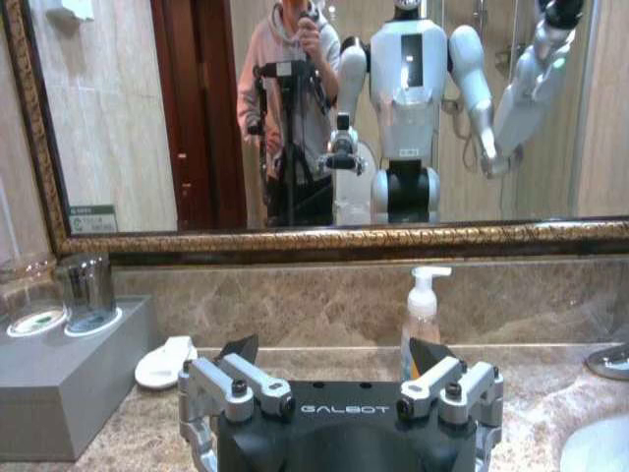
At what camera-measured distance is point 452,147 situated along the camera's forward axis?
1915 millimetres

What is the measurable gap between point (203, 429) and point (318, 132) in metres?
1.054

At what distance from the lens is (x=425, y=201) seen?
2.915 ft

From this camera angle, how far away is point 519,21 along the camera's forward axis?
1.894m

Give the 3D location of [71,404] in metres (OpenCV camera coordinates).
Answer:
(-0.250, 0.126, 0.317)

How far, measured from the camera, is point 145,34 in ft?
2.550

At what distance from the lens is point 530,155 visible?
1846 mm

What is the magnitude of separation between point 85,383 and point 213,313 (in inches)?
6.17

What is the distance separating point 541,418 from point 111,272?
0.555 meters

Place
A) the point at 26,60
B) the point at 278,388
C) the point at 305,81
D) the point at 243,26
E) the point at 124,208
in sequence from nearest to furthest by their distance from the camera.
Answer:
the point at 278,388 → the point at 26,60 → the point at 124,208 → the point at 305,81 → the point at 243,26

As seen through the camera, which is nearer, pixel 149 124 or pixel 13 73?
pixel 13 73

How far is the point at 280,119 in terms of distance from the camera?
3.724 ft

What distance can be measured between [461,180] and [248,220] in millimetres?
1350

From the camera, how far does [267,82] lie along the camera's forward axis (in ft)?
3.638

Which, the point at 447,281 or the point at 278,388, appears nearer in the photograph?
the point at 278,388

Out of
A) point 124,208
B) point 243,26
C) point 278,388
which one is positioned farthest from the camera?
point 243,26

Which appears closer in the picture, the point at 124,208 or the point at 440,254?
the point at 440,254

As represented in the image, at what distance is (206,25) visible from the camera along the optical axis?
130.5 cm

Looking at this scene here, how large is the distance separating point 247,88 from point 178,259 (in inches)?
33.22

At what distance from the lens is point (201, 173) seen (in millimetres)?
1369

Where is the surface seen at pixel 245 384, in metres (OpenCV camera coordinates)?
(-0.027, 0.040, 0.115)

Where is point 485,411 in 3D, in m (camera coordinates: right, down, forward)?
(0.070, 0.055, 0.133)

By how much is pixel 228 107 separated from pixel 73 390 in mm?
1183
